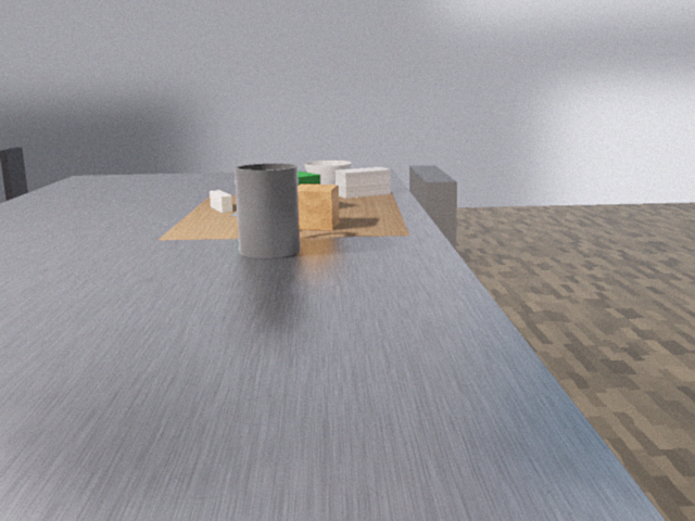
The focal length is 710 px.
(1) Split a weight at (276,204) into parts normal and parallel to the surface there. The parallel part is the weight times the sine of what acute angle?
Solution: roughly 90 degrees
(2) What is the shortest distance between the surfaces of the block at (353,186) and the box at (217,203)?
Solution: roughly 20.3 centimeters
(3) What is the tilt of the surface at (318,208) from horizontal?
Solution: roughly 90 degrees
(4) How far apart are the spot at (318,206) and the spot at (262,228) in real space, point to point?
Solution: roughly 15.5 centimeters
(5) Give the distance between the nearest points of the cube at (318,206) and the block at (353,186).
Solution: roughly 20.6 centimeters
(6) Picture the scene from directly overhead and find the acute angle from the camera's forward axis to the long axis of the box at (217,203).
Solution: roughly 27 degrees
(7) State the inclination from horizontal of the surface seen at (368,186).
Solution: roughly 90 degrees
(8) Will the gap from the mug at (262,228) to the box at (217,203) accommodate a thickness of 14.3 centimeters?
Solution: yes
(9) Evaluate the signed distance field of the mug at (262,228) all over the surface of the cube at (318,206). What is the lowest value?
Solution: roughly 4.4 centimeters
